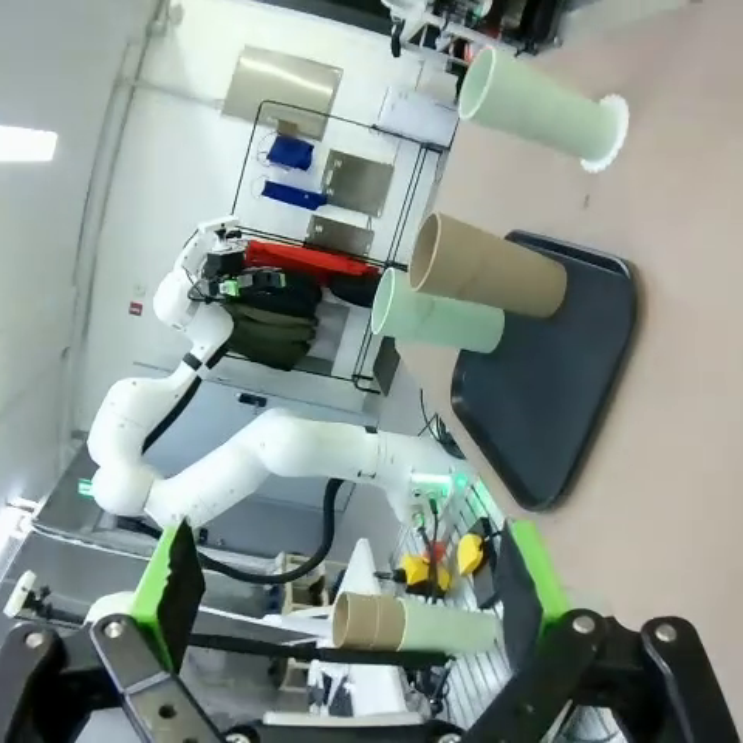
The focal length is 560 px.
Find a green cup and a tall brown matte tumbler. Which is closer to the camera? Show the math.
Green cup: at (404, 313), depth ~ 66.0 cm
Tall brown matte tumbler: at (460, 262), depth ~ 53.0 cm
Compare the depths: 53.0 < 66.0
Closer: tall brown matte tumbler
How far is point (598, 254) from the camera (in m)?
0.486
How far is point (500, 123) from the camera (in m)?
0.501
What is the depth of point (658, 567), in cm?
34.9
